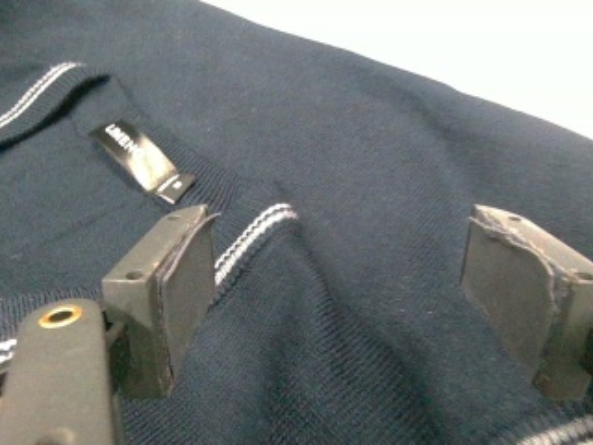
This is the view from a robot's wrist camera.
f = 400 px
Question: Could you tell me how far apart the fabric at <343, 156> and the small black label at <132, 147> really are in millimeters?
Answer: I get 101 millimeters.

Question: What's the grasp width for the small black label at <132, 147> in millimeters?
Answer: 17 millimeters or so.

